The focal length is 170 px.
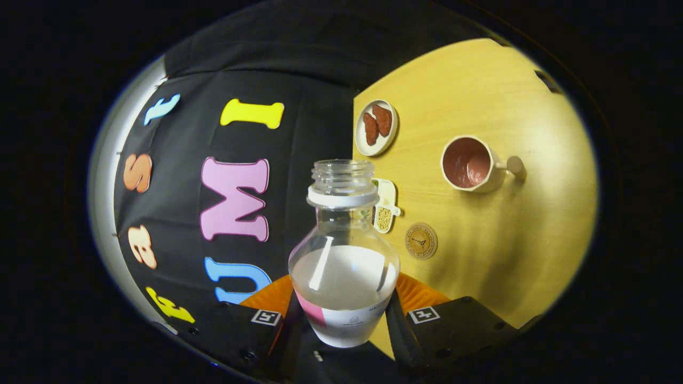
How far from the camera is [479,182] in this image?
25.1 centimetres

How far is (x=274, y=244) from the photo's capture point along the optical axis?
2.062ft

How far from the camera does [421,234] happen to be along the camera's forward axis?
1.267 ft

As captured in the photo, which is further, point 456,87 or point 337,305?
point 456,87

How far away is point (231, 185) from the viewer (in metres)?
0.58

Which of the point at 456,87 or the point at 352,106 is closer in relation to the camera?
the point at 456,87

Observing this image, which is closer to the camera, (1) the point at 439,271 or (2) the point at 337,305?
(2) the point at 337,305

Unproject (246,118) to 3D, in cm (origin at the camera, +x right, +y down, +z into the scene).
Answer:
(-44.8, -41.5, 61.4)

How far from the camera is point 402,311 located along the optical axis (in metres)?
0.07

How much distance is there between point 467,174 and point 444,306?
300 mm

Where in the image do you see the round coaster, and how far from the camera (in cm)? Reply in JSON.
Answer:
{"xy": [421, 241], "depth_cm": 38.4}

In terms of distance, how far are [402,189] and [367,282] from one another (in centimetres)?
41.6

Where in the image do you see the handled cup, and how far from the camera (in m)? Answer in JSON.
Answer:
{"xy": [472, 164], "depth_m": 0.260}

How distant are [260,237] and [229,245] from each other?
143mm

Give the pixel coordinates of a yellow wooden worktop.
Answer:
(507, 256)

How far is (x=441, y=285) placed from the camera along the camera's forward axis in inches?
12.40

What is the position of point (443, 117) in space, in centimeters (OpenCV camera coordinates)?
(22.3, -21.7, 31.5)

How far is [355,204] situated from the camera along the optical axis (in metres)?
0.08

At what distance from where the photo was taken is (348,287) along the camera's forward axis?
2.91 inches

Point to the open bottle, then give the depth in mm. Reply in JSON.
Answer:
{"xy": [344, 266], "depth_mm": 77}
